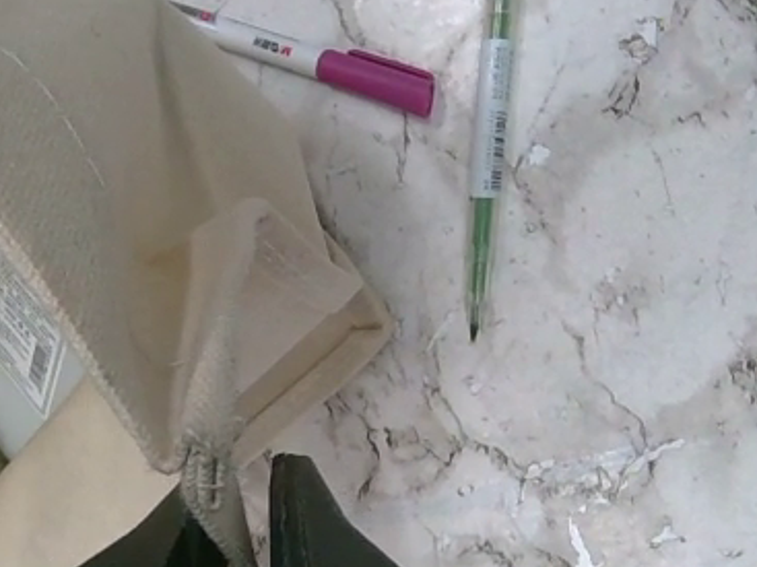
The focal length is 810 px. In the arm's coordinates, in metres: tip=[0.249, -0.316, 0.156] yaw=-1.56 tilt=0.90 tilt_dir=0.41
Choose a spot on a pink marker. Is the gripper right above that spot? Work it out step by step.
Pink marker: pixel (359, 73)
Where the gripper would land: (448, 400)
Gap right in the image ≈ -0.027 m
Gap up in the image ≈ 0.108 m
Image right, in the arm's axes = (cos(yaw), sin(yaw)) = (cos(-1.56), sin(-1.56)) = (0.011, -1.000)
Image up, in the arm's axes = (-sin(yaw), cos(yaw)) = (1.000, 0.011)
Move = gap right × image right + gap up × image up = -0.027 × (0.011, -1.000) + 0.108 × (1.000, 0.011) = (0.108, 0.028) m
Goal = tip + move = (0.249, -0.316) + (0.108, 0.028) = (0.357, -0.288) m
Length of the move = √(0.108² + 0.028²) = 0.112 m
Lined up (within 0.02 m)? 0.112 ≥ 0.02, so no
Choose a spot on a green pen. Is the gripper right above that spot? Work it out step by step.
Green pen: pixel (498, 48)
Where the gripper would land: (448, 400)
Gap right in the image ≈ 0.018 m
Gap up in the image ≈ 0.111 m
Image right, in the arm's axes = (cos(yaw), sin(yaw)) = (cos(-1.56), sin(-1.56)) = (0.011, -1.000)
Image up, in the arm's axes = (-sin(yaw), cos(yaw)) = (1.000, 0.011)
Move = gap right × image right + gap up × image up = 0.018 × (0.011, -1.000) + 0.111 × (1.000, 0.011) = (0.111, -0.017) m
Goal = tip + move = (0.249, -0.316) + (0.111, -0.017) = (0.360, -0.333) m
Length of the move = √(0.111² + (-0.017)²) = 0.112 m
Lined up (within 0.02 m)? 0.112 ≥ 0.02, so no
